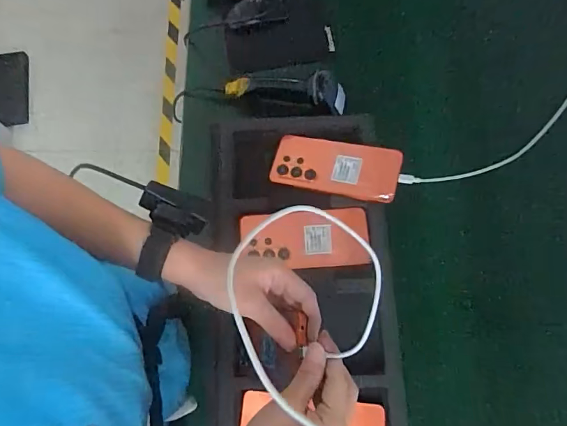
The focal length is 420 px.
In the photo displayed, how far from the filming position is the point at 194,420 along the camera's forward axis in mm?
490

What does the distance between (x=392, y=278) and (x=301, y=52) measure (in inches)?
18.20

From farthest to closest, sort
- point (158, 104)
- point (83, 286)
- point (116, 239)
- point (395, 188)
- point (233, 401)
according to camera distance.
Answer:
1. point (158, 104)
2. point (395, 188)
3. point (233, 401)
4. point (116, 239)
5. point (83, 286)

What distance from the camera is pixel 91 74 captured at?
1566mm

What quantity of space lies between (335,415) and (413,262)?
0.867 ft

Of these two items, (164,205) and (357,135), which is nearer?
(164,205)

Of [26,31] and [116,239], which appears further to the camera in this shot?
[26,31]

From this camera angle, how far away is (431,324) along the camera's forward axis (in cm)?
50.5

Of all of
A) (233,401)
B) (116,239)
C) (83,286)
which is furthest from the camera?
(233,401)

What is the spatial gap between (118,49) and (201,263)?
5.045 ft

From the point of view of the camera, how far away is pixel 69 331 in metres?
0.265

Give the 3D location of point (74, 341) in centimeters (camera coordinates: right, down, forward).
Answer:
(-13.7, 8.4, 26.8)

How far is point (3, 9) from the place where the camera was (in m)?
1.534

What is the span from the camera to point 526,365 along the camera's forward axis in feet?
1.450

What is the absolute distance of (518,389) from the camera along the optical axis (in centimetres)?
43.4

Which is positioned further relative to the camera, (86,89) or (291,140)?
(86,89)

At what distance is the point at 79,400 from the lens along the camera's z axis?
0.836 ft

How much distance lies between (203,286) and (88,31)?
1.615 m

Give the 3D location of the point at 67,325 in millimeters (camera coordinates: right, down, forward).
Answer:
(-141, 73, 266)

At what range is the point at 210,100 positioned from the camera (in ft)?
2.291

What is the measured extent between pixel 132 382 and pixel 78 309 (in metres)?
0.081

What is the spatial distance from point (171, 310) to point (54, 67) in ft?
4.524

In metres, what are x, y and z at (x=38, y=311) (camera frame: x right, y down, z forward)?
(-0.147, 0.059, 0.244)
